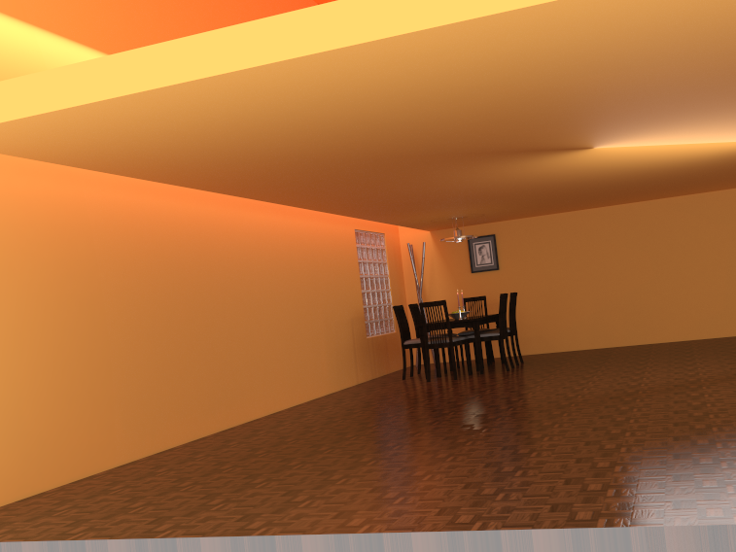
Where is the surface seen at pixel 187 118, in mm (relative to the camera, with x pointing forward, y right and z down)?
(3826, -796, -695)

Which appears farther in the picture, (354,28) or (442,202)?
(442,202)

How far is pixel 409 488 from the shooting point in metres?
3.70

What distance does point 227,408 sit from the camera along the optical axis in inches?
261

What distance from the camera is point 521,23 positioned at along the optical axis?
301 cm

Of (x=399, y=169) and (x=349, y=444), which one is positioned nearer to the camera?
(x=349, y=444)

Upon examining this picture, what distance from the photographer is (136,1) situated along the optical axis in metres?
6.16

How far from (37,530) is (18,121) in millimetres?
1737

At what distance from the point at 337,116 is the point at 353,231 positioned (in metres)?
5.65

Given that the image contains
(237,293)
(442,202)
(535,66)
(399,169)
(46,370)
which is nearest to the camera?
(535,66)

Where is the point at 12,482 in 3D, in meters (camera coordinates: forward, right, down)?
(4.49, -1.85, 1.07)

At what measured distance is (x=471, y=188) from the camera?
7.30 m

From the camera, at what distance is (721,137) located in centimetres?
606

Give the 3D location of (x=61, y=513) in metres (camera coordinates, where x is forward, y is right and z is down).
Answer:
(4.03, -1.43, 1.11)

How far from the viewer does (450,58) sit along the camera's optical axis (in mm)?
3348

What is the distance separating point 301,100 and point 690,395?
336 cm

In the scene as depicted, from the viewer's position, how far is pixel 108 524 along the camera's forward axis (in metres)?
3.68

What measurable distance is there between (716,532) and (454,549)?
84cm

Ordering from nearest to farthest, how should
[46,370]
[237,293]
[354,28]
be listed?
[354,28] < [46,370] < [237,293]

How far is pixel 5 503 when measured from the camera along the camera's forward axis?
443cm

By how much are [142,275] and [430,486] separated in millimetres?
2915

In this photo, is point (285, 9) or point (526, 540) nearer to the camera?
point (526, 540)

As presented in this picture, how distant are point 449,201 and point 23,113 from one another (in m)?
5.08
